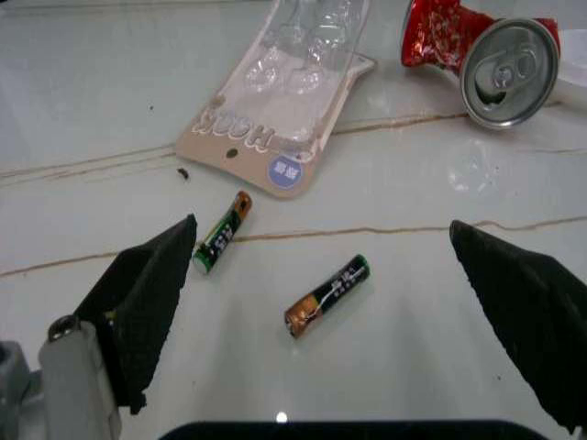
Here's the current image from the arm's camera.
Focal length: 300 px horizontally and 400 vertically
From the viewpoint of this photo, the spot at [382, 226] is 148 mm away.
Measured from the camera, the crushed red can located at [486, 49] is 196 mm away.
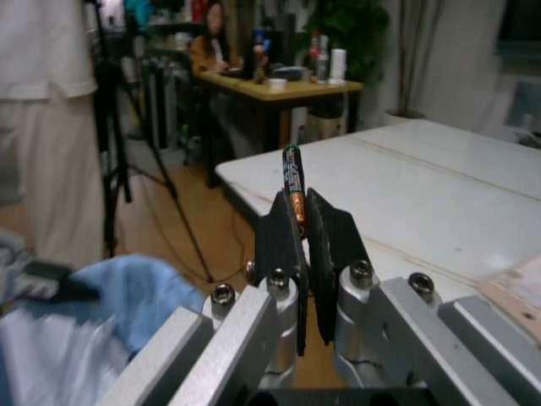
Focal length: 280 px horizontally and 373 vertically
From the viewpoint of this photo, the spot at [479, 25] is 2078 mm away.
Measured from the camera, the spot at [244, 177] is 554 mm away.
